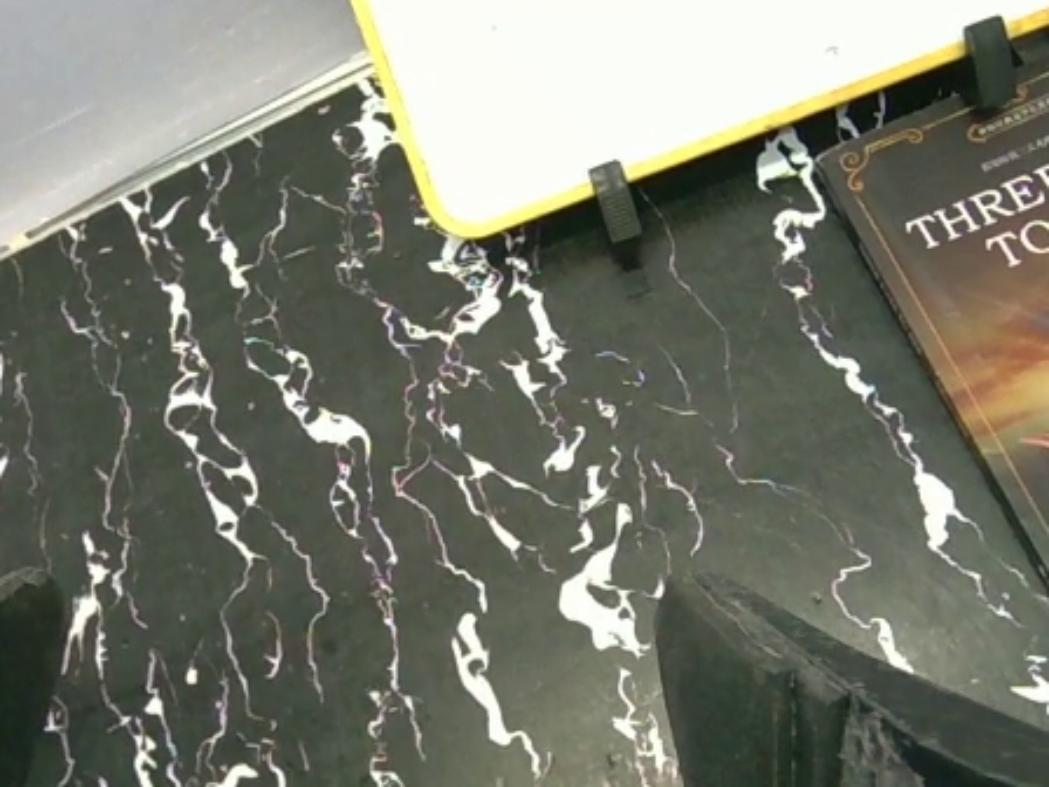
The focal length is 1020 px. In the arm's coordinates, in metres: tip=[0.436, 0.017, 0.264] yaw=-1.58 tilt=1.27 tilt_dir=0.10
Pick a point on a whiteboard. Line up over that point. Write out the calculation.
Whiteboard: at (595, 31)
Spot straight below the gripper: (611, 753)
Gap right in the picture ≈ 0.028 m
Gap up in the picture ≈ 0.267 m
Picture right, in the arm's axes = (cos(yaw), sin(yaw)) = (cos(-1.58), sin(-1.58)) = (-0.009, -1.000)
Picture up, in the arm's axes = (-sin(yaw), cos(yaw)) = (1.000, -0.009)
Move = gap right × picture right + gap up × picture up = 0.028 × (-0.009, -1.000) + 0.267 × (1.000, -0.009) = (0.267, -0.030) m
Target = tip + move = (0.436, 0.017) + (0.267, -0.030) = (0.703, -0.013) m
Length of the move = √(0.267² + (-0.030)²) = 0.269 m
Already lined up (within 0.02 m)? 0.269 ≥ 0.02, so no
